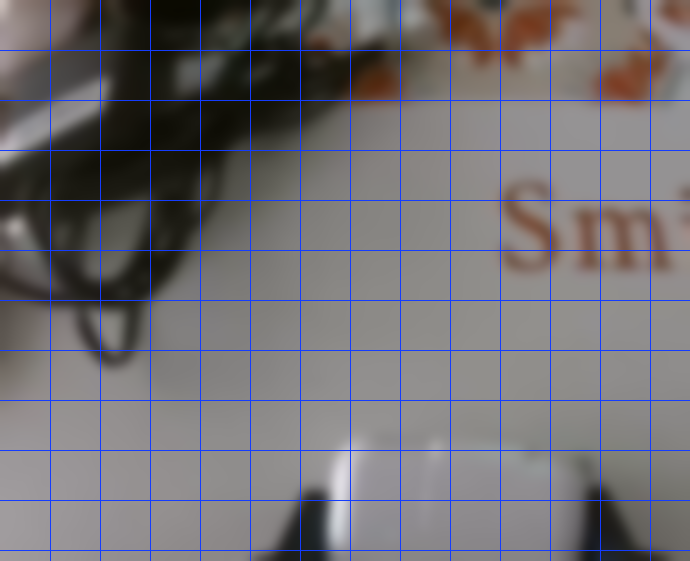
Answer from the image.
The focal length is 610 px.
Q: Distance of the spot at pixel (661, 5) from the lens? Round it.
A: It's roughly 17 centimetres from the lens.
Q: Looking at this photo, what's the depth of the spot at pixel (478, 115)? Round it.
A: Estimated at 16 centimetres.
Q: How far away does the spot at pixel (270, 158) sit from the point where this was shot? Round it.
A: I'd say 16 centimetres.
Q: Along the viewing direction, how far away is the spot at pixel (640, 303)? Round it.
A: 13 centimetres, roughly.
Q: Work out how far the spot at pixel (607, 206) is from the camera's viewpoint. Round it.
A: Somewhere near 14 centimetres.
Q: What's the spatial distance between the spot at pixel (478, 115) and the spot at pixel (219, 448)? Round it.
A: Looks like 11 centimetres.
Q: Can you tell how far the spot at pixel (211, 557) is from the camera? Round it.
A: It's roughly 12 centimetres from the lens.
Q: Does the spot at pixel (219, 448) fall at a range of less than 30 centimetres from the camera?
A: Yep
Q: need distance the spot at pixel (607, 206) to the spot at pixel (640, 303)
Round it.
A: Around 3 centimetres.
